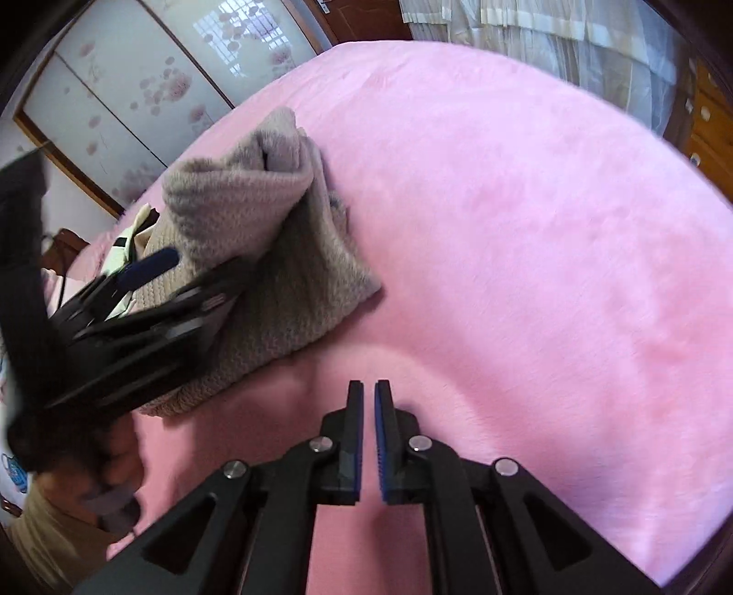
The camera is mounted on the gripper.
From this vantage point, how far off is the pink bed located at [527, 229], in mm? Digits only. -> 147
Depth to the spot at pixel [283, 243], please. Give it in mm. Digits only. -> 191
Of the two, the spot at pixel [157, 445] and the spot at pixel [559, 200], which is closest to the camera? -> spot at pixel [559, 200]
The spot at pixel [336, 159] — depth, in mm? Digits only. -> 260
